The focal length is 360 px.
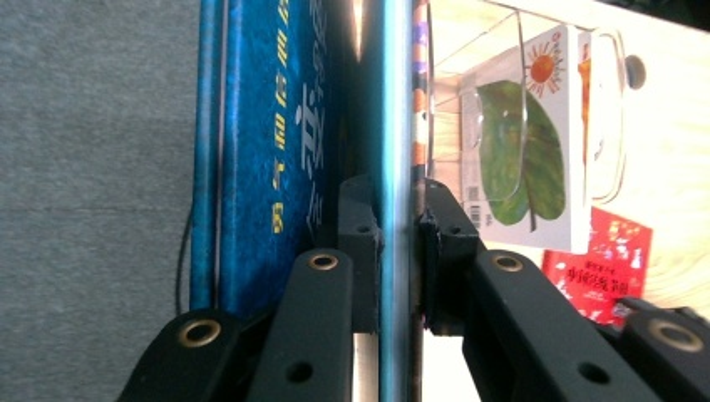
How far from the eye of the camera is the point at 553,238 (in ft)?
0.965

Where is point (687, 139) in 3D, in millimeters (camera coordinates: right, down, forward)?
(499, -92, 541)

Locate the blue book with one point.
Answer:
[267, 151]

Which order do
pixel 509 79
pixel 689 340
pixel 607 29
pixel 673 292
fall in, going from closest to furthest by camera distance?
pixel 689 340
pixel 509 79
pixel 607 29
pixel 673 292

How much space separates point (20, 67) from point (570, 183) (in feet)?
3.487

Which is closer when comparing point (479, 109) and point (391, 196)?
point (391, 196)

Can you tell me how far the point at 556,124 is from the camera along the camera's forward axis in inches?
11.12

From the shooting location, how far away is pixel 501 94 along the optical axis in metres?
0.332

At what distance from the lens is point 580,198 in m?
0.279

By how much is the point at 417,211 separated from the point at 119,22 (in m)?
1.039

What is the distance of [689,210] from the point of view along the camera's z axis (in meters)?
0.541

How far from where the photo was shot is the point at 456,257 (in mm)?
82

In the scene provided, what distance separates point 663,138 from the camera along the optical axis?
0.523m

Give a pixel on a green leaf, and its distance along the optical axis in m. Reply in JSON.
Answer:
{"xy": [519, 158], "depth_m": 0.319}

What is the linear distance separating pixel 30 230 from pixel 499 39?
979 millimetres

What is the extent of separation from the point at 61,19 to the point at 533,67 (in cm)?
100.4

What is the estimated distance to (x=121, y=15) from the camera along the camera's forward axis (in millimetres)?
852

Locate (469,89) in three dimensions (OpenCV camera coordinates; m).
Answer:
(0.116, -0.113, 0.367)

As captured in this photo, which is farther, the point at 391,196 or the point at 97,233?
the point at 97,233
